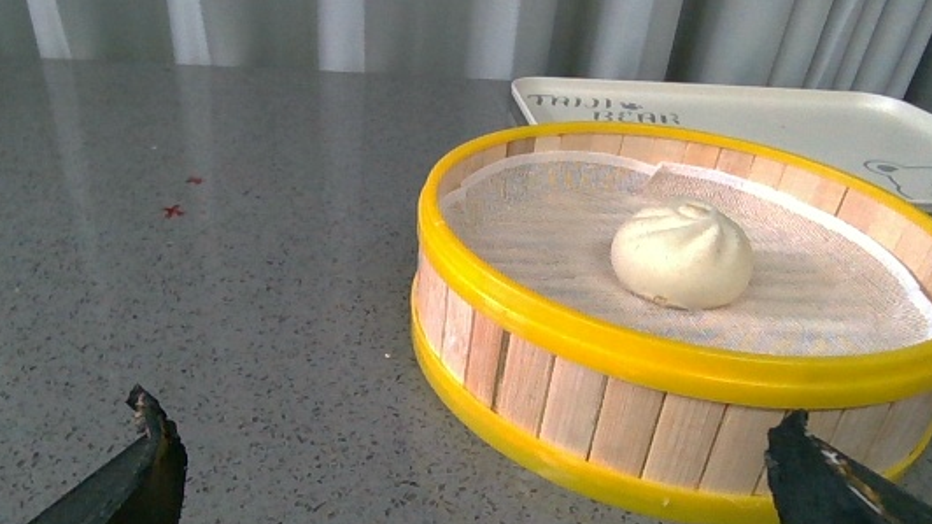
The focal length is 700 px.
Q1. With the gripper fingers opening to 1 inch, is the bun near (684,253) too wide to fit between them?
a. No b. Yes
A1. b

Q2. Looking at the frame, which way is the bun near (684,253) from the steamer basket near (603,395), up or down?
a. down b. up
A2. b

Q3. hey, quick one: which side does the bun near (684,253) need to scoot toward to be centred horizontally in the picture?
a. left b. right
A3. a

